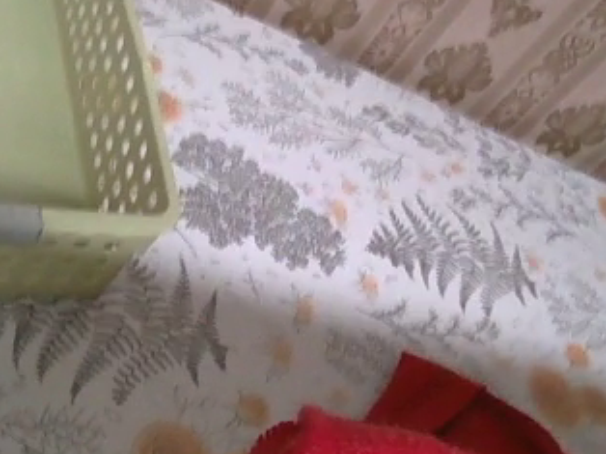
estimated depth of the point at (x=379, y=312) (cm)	48.9
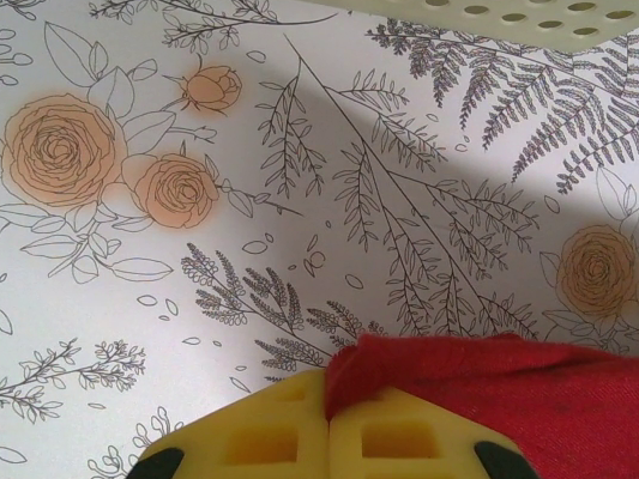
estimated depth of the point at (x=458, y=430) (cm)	6.8
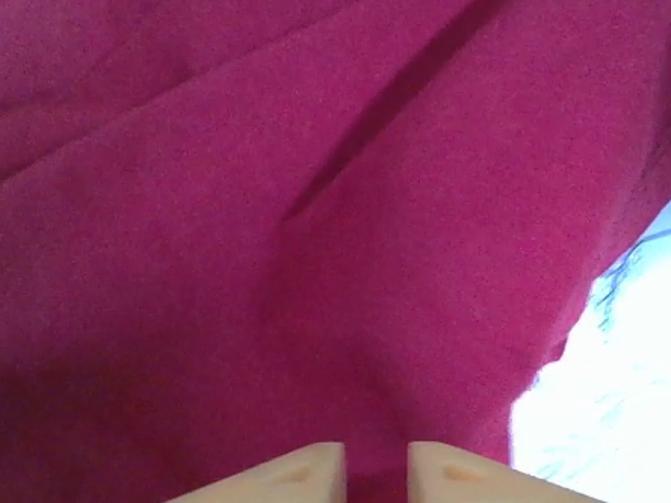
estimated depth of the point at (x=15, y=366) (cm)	19.5
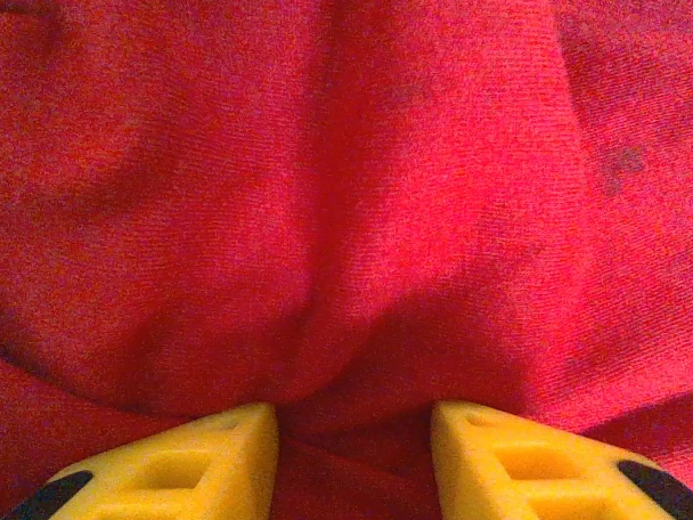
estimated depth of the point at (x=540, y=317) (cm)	8.1
